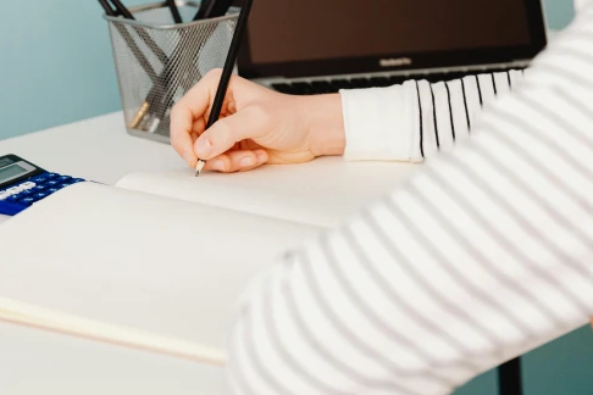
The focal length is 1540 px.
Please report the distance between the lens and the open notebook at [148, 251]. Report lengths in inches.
Relative to the camera, the open notebook at [148, 251] sits at a depth of 38.4 inches.
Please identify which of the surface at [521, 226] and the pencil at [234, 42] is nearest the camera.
Of the surface at [521, 226] and the pencil at [234, 42], the camera is closer to the surface at [521, 226].
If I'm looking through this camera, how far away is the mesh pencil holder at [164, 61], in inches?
The distance from the camera to the mesh pencil holder at [164, 61] is 49.9 inches.
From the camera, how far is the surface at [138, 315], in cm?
The estimated depth of the surface at [138, 315] from the camera is 91.3 centimetres.
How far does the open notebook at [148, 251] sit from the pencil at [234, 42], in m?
The segment joining the pencil at [234, 42] and the open notebook at [148, 251] has a length of 0.254 metres.
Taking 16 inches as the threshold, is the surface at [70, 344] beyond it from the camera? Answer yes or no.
Yes.
